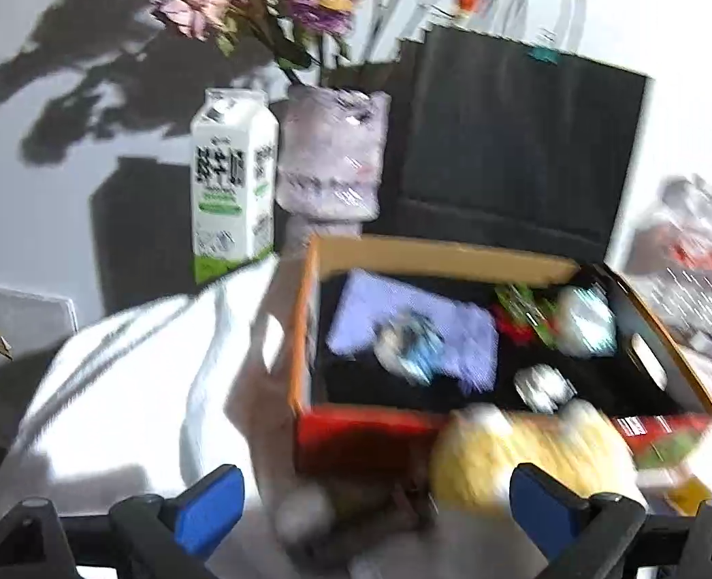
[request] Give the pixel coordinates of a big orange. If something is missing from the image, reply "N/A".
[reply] N/A
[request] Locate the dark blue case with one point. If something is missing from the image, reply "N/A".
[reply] N/A
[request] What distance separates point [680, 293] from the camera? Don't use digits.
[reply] Sixty-four centimetres.
